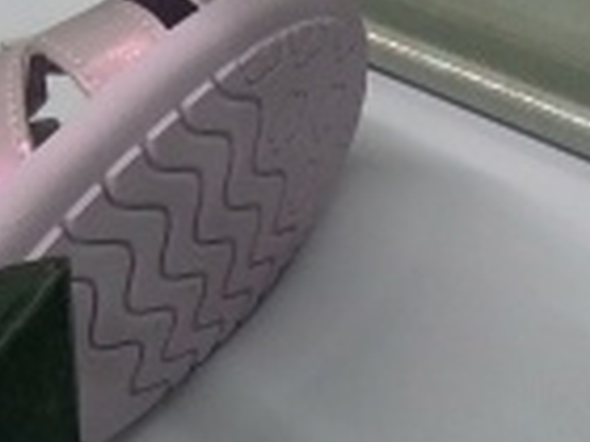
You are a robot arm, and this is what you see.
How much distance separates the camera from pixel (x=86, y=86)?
Roughly 12.9 centimeters from the viewpoint.

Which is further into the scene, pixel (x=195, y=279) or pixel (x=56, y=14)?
Pixel (x=56, y=14), it's more distant.

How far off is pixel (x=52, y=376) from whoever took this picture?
The depth is 9.0 centimeters.

